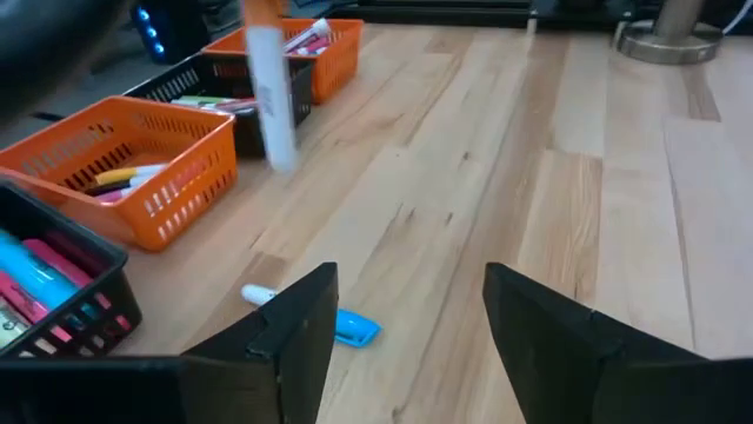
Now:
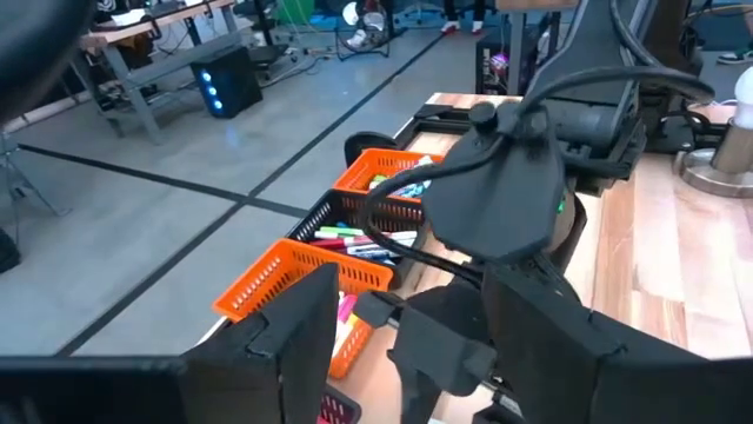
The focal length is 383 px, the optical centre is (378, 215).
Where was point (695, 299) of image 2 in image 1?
[616, 154]
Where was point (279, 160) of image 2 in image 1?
hidden
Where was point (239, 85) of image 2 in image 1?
[183, 27]
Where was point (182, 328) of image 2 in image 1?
hidden
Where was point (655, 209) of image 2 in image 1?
[585, 77]
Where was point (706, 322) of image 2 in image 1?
[625, 176]
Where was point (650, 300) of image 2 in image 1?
[564, 159]
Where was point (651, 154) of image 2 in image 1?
[589, 33]
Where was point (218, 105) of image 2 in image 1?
[159, 49]
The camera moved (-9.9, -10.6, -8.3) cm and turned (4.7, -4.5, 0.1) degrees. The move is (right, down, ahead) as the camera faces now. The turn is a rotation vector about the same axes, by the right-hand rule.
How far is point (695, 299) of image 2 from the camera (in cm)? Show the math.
Match in image 1: (616, 154)
Lens distortion: small
Corrected for the turn = (616, 154) rotated by (-4.7, 4.5, -0.1) degrees = (657, 183)
Shift in y = 183 - 299 = -116 px
Pixels from centre = 183 - 215 = -32 px
Depth = (focal length * move down - pixels from centre * move ahead) / shift = (383 * (-10.6) - (-32) * (-8.3)) / (-116) = (-4059.8 - 265.6) / (-116) = -4325.4 / (-116) = 37.3 cm
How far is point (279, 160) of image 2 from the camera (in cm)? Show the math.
Match in image 1: hidden, so can't triangulate
Depth by eye ≈ 256.4 cm
